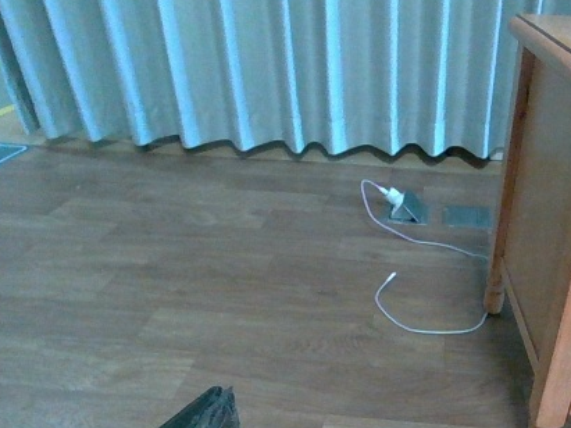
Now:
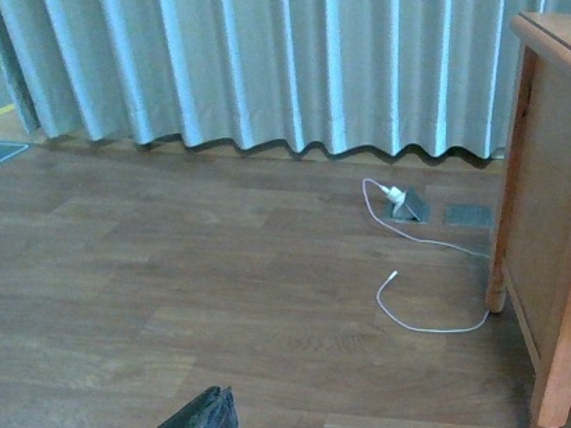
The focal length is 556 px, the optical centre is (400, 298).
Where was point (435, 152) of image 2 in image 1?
[434, 152]
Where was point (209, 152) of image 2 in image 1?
[207, 153]
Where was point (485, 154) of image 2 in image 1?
[484, 155]
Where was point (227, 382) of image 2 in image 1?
[227, 383]
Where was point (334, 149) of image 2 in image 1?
[333, 149]
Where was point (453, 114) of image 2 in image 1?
[452, 114]
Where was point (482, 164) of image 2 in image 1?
[481, 165]
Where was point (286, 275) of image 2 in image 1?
[285, 277]
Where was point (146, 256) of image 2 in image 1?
[145, 257]
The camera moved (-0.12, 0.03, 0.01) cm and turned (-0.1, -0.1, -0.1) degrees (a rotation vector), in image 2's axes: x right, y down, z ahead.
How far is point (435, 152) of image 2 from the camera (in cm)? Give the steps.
In image 1: (434, 152)
Lens distortion: small
Without the rotation = (434, 152) rotated by (0.1, 0.1, 0.1) degrees = (435, 151)
Shift in y = 151 − 152 = -1 px, too small to triangulate
Depth ≈ 163.9 cm
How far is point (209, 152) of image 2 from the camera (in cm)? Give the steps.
In image 1: (207, 153)
Lens distortion: small
Without the rotation = (207, 153) rotated by (0.1, 0.1, 0.1) degrees = (208, 152)
Shift in x = 208 − 209 = -1 px, too small to triangulate
Depth ≈ 170.3 cm
